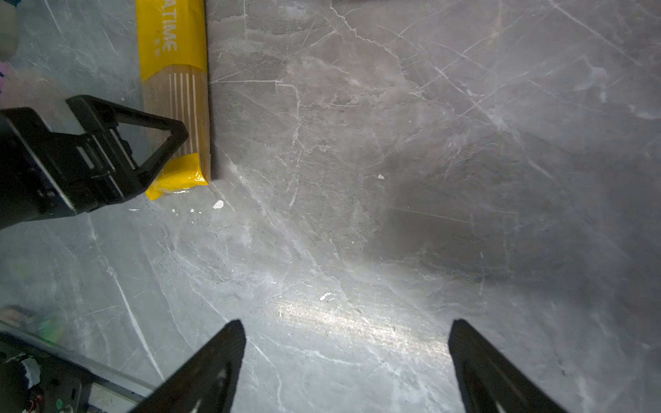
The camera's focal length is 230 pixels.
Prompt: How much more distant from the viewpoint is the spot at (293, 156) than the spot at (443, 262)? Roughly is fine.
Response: about 4 centimetres

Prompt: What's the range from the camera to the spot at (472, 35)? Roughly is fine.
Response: about 20 centimetres

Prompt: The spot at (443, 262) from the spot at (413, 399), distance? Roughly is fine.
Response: about 11 centimetres

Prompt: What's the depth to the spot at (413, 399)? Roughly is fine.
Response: about 18 centimetres

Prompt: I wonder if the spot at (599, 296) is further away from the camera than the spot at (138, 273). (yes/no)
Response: no

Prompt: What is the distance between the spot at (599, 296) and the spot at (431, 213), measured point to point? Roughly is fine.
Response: about 12 centimetres

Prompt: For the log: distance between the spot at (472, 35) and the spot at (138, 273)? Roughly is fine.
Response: about 42 centimetres

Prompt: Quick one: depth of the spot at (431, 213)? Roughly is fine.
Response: about 19 centimetres

